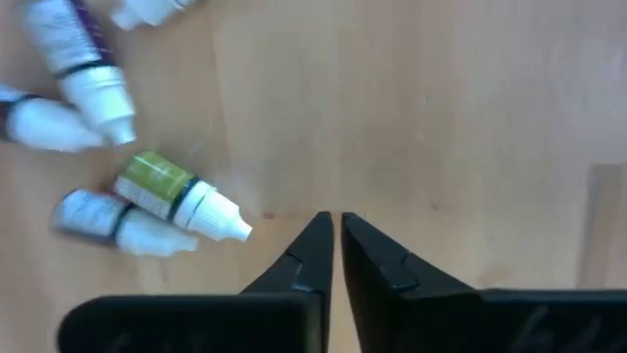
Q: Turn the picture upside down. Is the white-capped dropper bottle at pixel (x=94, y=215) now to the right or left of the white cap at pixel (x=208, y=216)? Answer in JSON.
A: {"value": "right"}
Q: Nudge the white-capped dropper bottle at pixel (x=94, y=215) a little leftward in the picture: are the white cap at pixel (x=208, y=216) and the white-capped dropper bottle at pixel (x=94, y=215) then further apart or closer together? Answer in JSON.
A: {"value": "further apart"}
